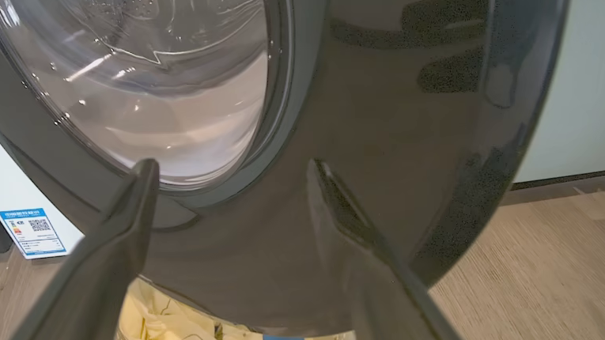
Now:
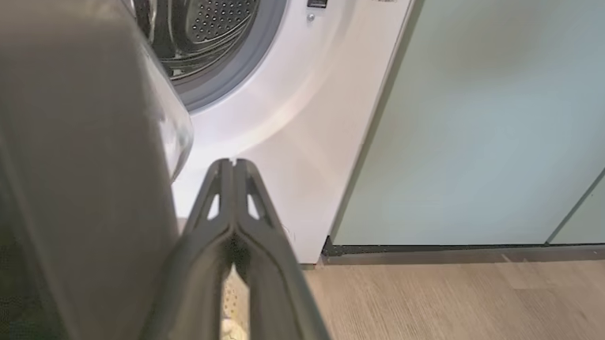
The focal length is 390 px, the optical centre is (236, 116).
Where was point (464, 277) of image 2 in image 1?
[538, 216]
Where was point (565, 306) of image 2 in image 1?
out of view
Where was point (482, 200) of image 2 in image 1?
[553, 129]
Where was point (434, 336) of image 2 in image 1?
[517, 278]
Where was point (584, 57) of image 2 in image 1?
out of view
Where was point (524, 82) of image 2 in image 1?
out of view
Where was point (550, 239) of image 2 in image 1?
out of view
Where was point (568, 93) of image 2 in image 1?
out of view
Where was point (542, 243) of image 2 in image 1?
out of view
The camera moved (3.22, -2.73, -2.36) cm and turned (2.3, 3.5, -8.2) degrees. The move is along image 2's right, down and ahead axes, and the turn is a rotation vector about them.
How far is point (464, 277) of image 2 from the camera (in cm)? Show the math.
Match in image 1: (538, 216)
Lens distortion: too large to triangulate
Depth by eye ≈ 71.3 cm
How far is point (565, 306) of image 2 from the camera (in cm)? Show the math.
Match in image 1: out of view, so can't triangulate
Depth by eye ≈ 67.6 cm
